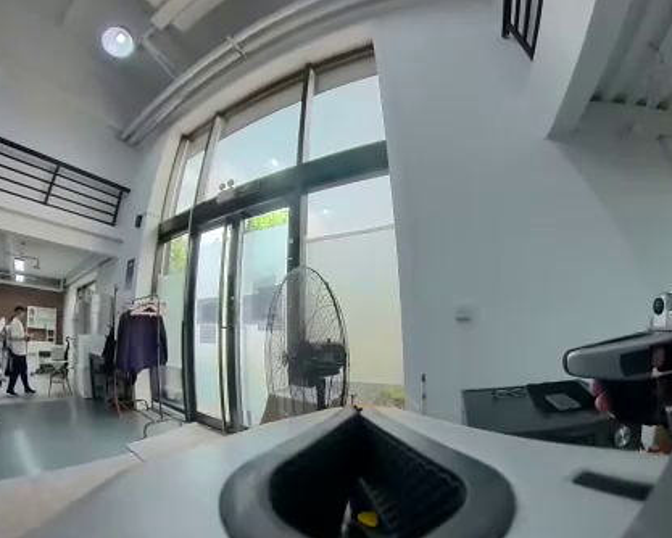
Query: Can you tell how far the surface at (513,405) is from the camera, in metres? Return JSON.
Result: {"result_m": 0.678}
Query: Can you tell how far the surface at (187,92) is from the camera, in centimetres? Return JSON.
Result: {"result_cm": 302.5}
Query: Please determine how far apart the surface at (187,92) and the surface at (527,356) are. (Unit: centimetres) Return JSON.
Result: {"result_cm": 502.9}
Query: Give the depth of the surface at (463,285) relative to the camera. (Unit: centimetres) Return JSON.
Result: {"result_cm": 130.2}
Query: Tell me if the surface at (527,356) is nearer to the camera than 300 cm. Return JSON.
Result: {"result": true}
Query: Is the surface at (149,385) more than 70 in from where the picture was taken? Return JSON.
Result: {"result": true}
